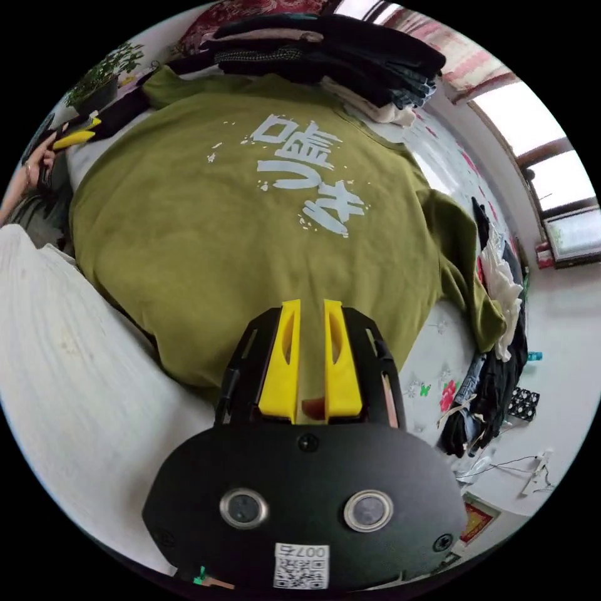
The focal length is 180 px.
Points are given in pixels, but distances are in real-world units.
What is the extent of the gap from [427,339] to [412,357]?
6.6 centimetres

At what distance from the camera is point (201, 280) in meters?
0.219

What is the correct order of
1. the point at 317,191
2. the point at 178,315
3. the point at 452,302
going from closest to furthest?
the point at 178,315 → the point at 317,191 → the point at 452,302

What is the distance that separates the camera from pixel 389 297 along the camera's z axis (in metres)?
0.298

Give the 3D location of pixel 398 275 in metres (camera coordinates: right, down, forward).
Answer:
(0.190, -0.059, 0.308)

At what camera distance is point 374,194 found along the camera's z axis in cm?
31.6

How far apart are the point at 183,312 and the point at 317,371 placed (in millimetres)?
211

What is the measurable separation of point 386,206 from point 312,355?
13.41 inches

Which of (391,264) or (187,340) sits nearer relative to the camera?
(187,340)

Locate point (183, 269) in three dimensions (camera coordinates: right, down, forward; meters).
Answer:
(-0.165, -0.052, 0.214)

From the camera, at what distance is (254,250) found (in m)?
0.246

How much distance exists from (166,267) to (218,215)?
11.2 centimetres

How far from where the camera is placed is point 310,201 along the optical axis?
0.279 m

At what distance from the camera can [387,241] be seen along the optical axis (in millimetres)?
309

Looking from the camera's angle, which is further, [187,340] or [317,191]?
[317,191]

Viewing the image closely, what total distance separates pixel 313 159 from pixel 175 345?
1.377 ft

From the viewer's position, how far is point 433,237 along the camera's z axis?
13.45 inches

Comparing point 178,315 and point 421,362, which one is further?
point 421,362

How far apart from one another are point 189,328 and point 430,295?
0.459m

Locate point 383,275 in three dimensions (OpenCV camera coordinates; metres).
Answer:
(0.152, -0.056, 0.299)

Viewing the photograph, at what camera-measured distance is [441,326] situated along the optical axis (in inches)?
14.16

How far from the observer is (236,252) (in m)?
0.238

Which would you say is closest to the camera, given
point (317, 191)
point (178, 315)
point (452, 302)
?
point (178, 315)
